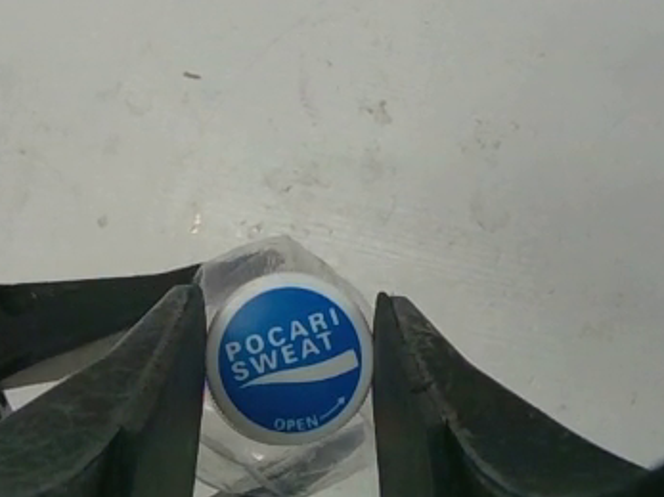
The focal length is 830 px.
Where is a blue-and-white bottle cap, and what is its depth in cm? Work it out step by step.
Pixel: (287, 335)
Edges: (289, 274), (289, 444)
Size in the image = 444 − 274 = 170 px
Actual size ≈ 2.9 cm
Depth = focal length × actual size ÷ size in the image = 830 × 2.9 ÷ 170 = 14.2 cm
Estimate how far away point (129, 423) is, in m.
0.085
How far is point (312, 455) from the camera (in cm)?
19.6
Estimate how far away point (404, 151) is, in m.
0.507
